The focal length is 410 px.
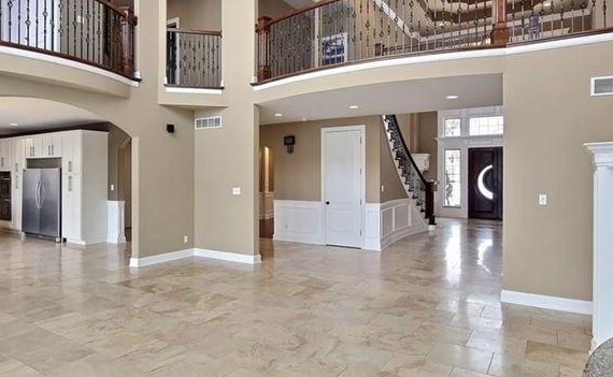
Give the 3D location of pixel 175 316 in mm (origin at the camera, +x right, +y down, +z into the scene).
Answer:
(-1388, 1348, 4280)

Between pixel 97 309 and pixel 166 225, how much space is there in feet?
8.38

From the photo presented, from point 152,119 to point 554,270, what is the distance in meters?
5.98

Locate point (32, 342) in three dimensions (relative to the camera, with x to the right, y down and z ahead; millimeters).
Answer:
(-2441, 1368, 3526)

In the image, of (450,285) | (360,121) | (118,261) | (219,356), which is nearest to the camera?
(219,356)

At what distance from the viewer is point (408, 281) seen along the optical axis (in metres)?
5.86

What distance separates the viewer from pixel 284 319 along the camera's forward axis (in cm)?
426

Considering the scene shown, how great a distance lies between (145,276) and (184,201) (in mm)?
1681

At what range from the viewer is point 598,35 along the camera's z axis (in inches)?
174

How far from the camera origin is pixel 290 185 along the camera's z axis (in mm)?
9022

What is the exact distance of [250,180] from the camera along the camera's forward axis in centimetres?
674

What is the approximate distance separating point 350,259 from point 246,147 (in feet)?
8.71

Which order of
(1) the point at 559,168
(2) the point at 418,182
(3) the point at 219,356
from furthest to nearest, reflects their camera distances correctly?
(2) the point at 418,182, (1) the point at 559,168, (3) the point at 219,356

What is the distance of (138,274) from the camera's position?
19.6 feet

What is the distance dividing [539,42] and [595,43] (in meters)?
0.51

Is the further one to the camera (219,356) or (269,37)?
(269,37)

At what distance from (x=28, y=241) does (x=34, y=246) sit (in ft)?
2.90

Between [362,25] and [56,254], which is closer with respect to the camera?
[56,254]

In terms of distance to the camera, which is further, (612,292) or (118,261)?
(118,261)

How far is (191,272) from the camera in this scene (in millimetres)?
6178

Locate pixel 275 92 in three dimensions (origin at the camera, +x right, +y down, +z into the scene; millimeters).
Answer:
(-489, -1501, 6265)

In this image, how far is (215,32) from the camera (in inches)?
268

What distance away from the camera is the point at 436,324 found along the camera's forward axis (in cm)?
422
